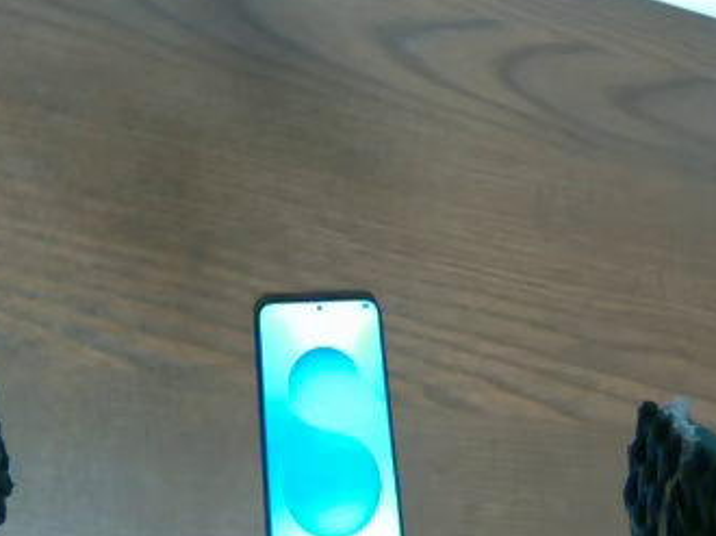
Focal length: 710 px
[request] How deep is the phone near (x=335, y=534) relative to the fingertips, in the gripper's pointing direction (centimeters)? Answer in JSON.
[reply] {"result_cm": 18.9}
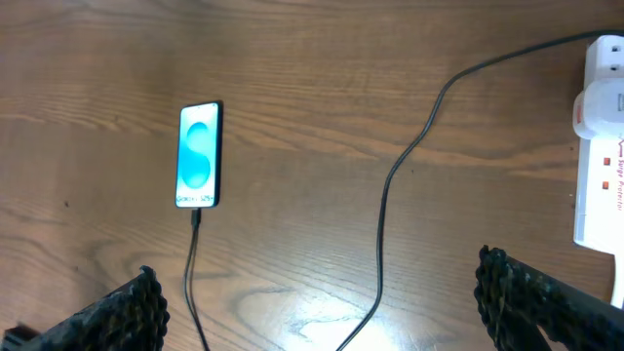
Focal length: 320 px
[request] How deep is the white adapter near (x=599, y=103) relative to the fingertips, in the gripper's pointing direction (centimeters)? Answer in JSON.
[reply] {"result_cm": 20.2}
